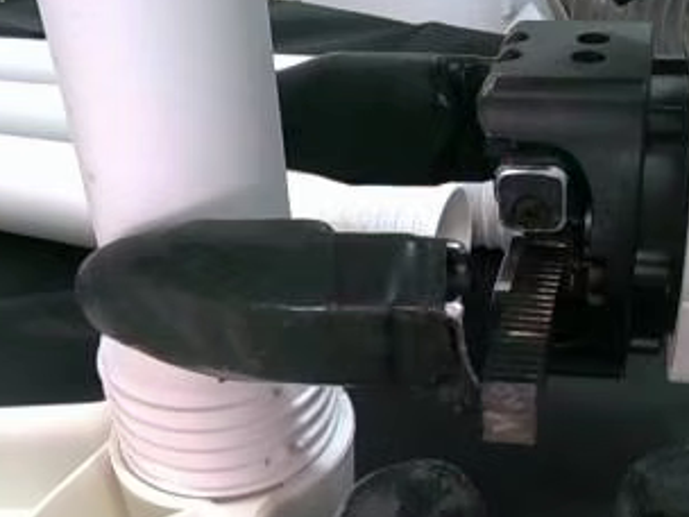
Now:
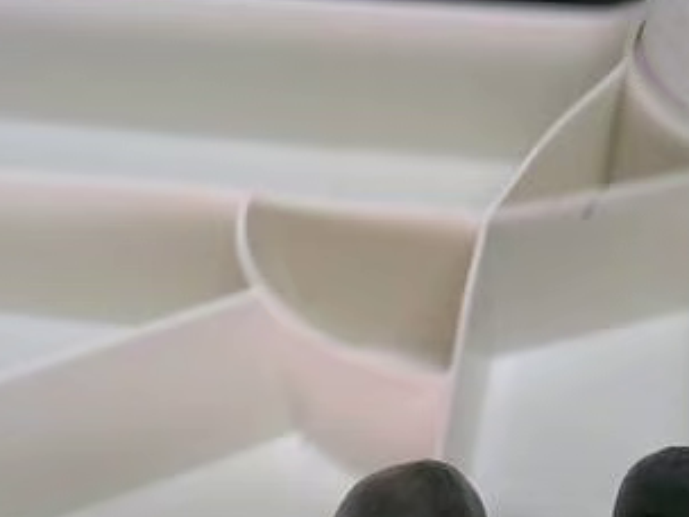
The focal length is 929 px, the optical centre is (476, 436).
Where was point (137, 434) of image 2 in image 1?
out of view
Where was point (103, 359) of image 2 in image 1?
out of view
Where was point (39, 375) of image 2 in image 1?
out of view
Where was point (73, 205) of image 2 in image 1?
out of view
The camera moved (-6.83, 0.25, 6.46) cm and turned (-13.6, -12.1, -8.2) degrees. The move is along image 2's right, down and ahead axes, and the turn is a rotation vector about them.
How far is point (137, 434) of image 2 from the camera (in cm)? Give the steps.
In image 1: out of view, so can't triangulate
Depth ≈ 15.2 cm
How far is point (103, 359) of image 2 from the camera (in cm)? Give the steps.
In image 1: out of view, so can't triangulate
Depth ≈ 14.5 cm
